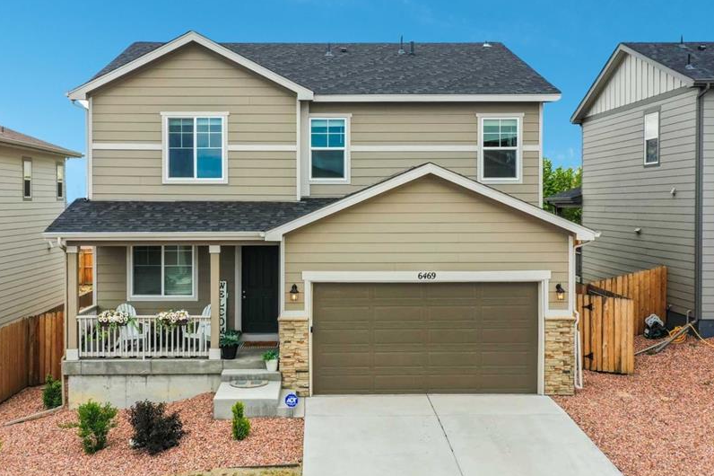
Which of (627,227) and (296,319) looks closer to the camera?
(296,319)

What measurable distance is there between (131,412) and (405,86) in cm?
884

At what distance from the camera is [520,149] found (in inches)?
500

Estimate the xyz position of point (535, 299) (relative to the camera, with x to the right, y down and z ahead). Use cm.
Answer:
(320, 110, 1018)

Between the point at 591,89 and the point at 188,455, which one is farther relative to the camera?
the point at 591,89

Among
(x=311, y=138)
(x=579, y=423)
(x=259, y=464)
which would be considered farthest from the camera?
(x=311, y=138)

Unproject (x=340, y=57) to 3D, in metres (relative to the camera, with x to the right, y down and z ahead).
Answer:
(-0.45, -4.86, 14.58)

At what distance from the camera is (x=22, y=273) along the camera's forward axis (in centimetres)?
1526

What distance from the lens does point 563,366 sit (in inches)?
401

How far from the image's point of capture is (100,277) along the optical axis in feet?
37.8

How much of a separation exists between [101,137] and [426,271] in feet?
24.4

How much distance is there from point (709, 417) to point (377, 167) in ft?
24.9

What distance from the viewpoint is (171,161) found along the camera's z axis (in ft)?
38.2

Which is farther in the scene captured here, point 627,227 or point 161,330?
point 627,227

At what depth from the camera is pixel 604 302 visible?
11469 millimetres

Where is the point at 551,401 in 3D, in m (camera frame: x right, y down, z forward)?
(3.36, 2.82, 9.89)

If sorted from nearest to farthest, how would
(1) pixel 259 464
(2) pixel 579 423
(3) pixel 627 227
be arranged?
(1) pixel 259 464 < (2) pixel 579 423 < (3) pixel 627 227

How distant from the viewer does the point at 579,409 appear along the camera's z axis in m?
9.60

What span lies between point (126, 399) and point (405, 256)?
225 inches

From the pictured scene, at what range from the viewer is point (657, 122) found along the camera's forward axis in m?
15.2

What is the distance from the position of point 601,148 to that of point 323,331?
1271 centimetres

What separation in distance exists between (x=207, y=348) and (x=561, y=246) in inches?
270

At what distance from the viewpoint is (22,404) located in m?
10.8
